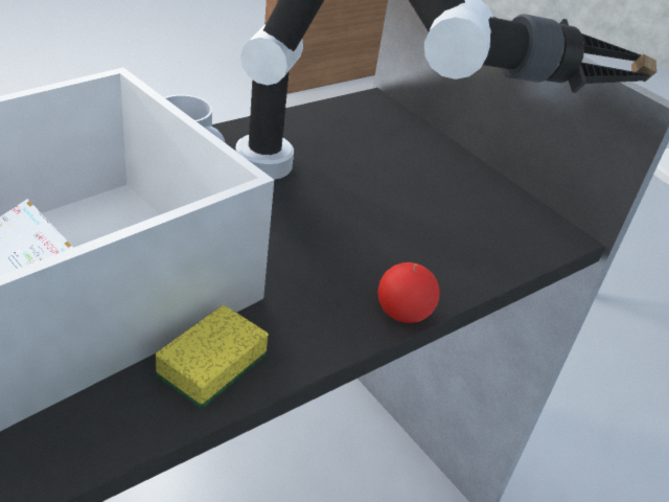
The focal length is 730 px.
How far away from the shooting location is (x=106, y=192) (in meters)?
0.996

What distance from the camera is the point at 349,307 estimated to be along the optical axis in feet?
2.897

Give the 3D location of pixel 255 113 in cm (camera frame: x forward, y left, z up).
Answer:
(102.7, 11.1, 19.3)

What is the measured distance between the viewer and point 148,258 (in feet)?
2.310

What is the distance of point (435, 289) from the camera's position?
847 millimetres

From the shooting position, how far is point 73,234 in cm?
91.9

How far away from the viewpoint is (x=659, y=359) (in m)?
1.918

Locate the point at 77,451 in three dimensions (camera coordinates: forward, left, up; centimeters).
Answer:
(68.3, 23.9, -18.7)

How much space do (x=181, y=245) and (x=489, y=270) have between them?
437mm

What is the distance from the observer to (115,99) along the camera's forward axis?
0.930 meters

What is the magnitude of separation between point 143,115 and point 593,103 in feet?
1.959

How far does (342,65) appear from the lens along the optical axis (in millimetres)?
2898

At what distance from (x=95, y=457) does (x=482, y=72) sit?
80.0 cm

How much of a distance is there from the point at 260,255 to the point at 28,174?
318 millimetres

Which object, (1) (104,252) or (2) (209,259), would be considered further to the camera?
(2) (209,259)

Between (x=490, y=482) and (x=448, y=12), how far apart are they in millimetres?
993

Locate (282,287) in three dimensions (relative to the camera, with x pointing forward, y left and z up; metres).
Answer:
(0.897, 0.063, -0.044)

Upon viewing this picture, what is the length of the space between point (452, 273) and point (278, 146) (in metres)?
0.314

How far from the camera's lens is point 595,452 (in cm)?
165.2
